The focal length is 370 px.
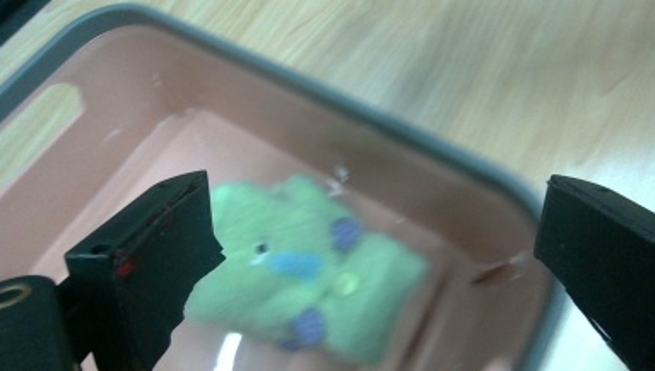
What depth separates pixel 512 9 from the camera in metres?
0.27

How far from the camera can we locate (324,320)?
6.65 inches

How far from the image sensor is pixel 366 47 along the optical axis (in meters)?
0.28

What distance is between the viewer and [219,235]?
18.1cm

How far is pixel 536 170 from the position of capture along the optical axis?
220 millimetres

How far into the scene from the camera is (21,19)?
1399 millimetres

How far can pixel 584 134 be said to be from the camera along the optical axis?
22.4 cm

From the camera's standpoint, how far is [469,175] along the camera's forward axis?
14.2 cm

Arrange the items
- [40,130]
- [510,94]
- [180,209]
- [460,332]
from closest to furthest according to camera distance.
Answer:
[180,209]
[460,332]
[40,130]
[510,94]

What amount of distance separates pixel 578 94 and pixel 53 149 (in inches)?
12.98

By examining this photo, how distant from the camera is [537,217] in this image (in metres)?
0.13

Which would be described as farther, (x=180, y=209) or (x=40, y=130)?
(x=40, y=130)

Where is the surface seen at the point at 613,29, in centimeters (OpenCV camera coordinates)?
(20.0, -10.9, 24.9)

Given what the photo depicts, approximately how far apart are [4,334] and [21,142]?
0.673 feet

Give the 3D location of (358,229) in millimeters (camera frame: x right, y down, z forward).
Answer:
(15, 22, 182)

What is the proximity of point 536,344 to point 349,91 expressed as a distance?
0.649 feet

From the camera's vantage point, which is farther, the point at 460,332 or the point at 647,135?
the point at 647,135

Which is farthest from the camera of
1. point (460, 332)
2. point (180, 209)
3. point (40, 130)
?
point (40, 130)

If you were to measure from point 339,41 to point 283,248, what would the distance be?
7.06 inches

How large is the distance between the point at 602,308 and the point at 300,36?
274mm

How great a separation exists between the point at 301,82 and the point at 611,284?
138 mm

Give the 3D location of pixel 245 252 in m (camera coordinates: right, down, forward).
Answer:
(-0.039, 0.032, 0.178)

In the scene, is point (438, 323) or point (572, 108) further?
point (572, 108)
